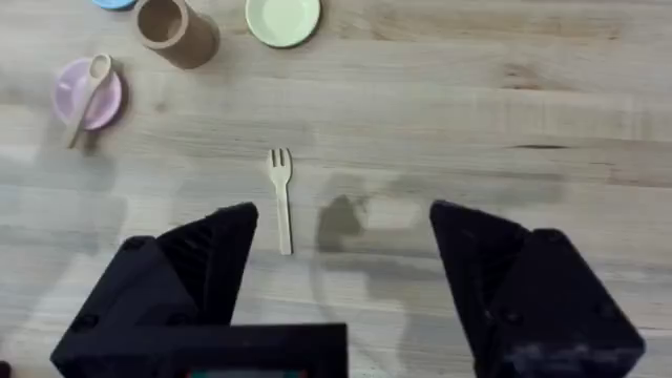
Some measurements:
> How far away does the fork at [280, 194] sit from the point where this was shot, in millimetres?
Around 404 mm.
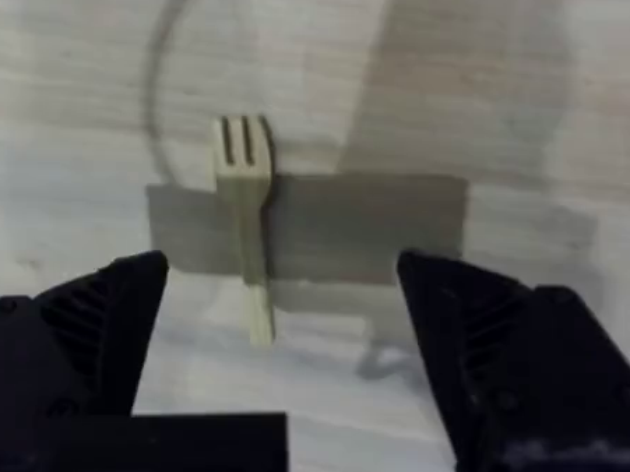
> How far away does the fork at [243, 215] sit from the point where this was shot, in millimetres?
Around 220 mm.
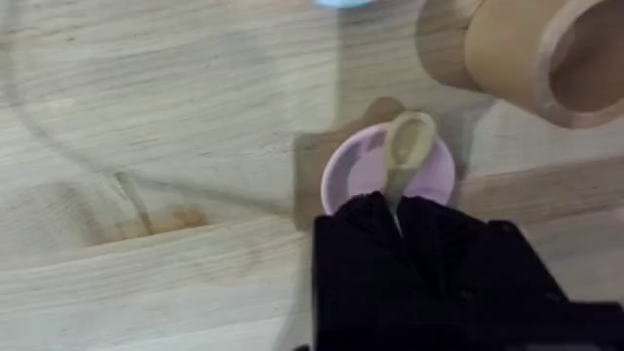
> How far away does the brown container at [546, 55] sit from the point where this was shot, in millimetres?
Around 134 mm.
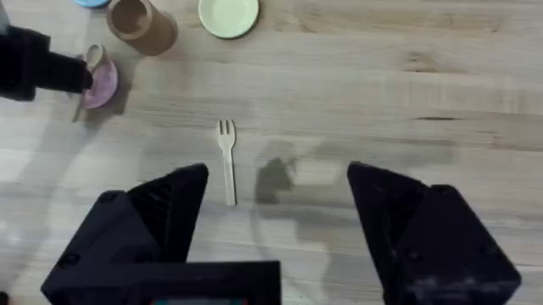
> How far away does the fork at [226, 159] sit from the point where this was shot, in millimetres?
Around 404 mm.
